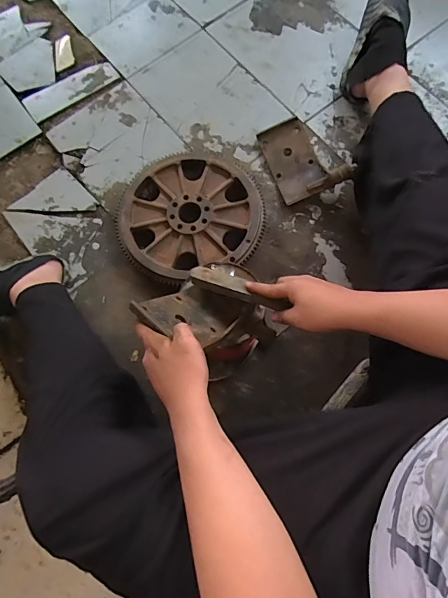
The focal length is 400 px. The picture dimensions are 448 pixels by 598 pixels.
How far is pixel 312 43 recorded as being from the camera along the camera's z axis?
3.259 ft

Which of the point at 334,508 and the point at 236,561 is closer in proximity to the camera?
the point at 236,561

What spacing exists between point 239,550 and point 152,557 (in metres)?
0.128

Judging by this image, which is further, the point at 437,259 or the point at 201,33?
the point at 201,33

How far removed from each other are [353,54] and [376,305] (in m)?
0.697

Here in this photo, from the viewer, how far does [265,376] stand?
0.799 meters

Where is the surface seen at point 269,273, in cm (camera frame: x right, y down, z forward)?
(9.7, -5.4, 85.2)

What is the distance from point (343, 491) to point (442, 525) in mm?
122

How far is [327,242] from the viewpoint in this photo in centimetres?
86.9

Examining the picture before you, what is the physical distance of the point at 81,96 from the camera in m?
0.968

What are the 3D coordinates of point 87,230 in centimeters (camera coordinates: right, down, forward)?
(-30.0, -15.2, 88.5)

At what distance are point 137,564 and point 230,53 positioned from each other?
41.70 inches

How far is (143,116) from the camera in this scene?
952 mm

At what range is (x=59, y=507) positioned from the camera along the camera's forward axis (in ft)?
1.495

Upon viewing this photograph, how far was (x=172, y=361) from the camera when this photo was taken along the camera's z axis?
483mm

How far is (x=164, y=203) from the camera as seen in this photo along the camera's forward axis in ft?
2.822

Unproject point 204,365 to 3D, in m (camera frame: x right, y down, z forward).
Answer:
(-0.023, 0.080, 0.478)

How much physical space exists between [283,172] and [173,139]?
26.9cm

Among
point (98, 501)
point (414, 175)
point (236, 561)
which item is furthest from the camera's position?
point (414, 175)

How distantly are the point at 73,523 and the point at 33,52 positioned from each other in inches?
41.29

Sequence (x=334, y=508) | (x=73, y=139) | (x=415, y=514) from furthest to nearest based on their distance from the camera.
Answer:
(x=73, y=139) > (x=334, y=508) > (x=415, y=514)

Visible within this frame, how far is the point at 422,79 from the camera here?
3.107ft

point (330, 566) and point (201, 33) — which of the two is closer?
point (330, 566)
